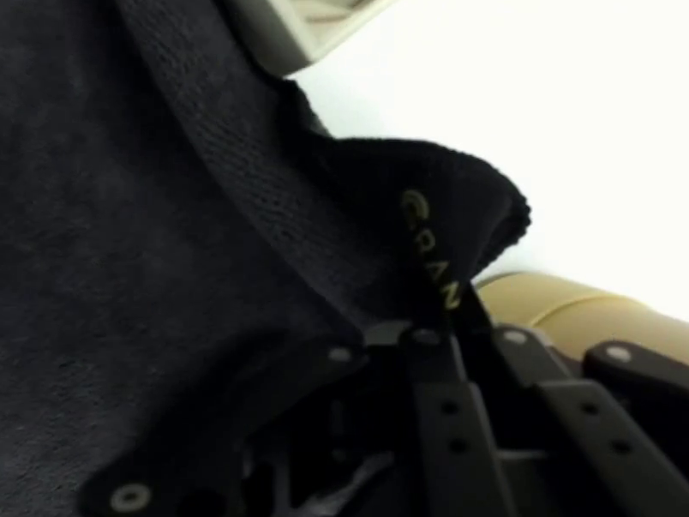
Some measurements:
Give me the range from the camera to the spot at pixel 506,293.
~10.2 inches

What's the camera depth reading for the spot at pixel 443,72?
~9.9 inches

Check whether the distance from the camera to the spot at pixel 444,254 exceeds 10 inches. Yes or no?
No

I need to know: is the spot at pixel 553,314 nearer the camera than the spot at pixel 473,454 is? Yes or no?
No

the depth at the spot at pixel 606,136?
~11.2 inches

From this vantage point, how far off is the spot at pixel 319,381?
~4.4 inches

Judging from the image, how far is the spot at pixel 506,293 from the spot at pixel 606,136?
~3.5 inches

